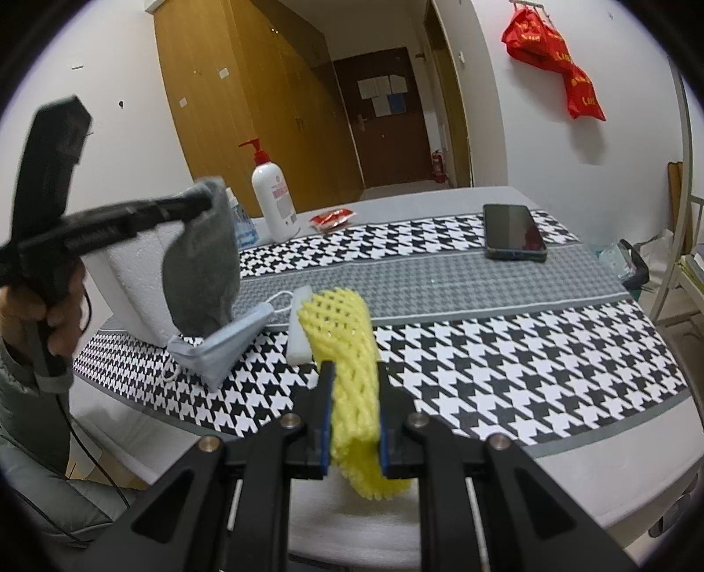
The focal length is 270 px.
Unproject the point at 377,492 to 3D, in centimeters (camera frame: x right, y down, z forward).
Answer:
(1.0, 7.6, 8.6)

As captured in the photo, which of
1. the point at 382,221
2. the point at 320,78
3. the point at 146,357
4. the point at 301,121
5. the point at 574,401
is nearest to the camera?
the point at 574,401

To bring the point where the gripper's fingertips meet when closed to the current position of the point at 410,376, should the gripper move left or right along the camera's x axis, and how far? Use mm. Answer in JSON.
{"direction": "right", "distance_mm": 40}

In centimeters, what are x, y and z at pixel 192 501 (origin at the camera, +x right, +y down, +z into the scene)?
(-3.7, 4.7, 4.1)

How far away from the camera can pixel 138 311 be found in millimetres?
250

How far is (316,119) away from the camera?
83.15 inches

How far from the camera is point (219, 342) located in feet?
0.67

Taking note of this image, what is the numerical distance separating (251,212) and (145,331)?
1.48 m

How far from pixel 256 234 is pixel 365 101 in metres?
3.60

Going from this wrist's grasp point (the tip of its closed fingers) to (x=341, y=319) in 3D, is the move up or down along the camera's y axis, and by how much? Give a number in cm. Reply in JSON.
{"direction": "up", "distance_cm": 2.7}

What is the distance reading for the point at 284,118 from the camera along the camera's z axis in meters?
1.55

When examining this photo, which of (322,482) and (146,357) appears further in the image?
(146,357)

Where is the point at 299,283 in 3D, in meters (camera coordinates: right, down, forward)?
(-0.066, -0.020, 0.334)

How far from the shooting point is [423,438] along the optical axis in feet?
0.23

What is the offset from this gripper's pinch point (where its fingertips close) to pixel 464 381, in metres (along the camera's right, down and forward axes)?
(0.075, 0.019, 0.038)

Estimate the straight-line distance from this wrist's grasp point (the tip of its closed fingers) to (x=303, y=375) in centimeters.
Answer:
9.2

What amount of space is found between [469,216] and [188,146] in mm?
1800

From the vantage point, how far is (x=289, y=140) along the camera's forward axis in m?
1.63

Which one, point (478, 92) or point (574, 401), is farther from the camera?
point (478, 92)

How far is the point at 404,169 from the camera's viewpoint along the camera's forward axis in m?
3.53

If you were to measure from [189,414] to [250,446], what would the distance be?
181mm

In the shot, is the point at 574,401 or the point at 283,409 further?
the point at 283,409

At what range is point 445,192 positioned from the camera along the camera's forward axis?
19.99 inches

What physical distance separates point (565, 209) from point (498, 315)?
1.40m

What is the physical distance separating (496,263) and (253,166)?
153.7 centimetres

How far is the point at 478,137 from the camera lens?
1381mm

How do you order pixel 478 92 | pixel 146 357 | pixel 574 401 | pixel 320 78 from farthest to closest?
1. pixel 320 78
2. pixel 478 92
3. pixel 146 357
4. pixel 574 401
